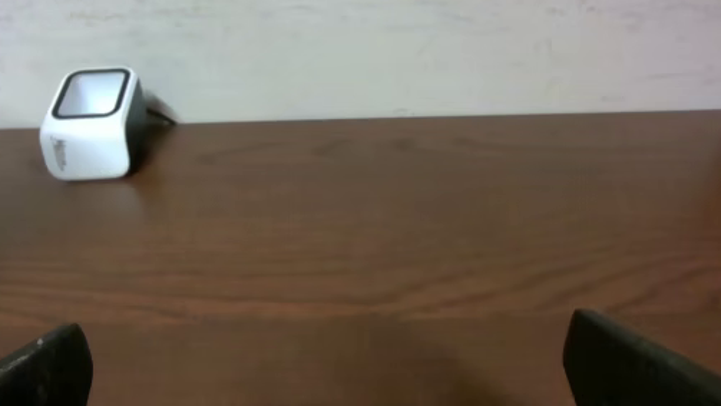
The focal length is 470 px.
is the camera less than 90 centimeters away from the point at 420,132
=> yes
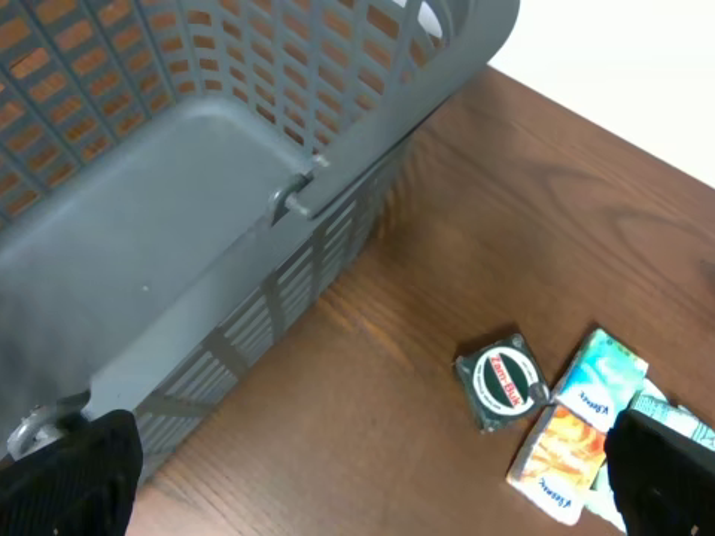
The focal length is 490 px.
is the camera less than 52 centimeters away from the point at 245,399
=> yes
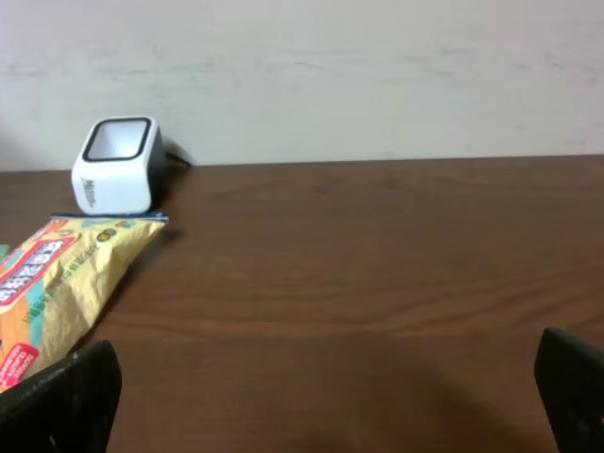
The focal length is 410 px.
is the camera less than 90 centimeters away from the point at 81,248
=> yes
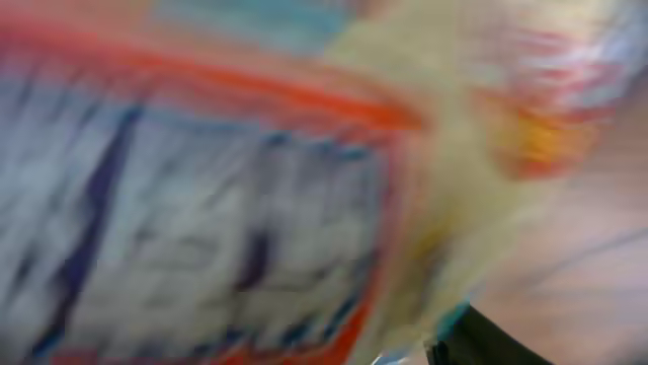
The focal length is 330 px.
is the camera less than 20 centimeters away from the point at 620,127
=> yes
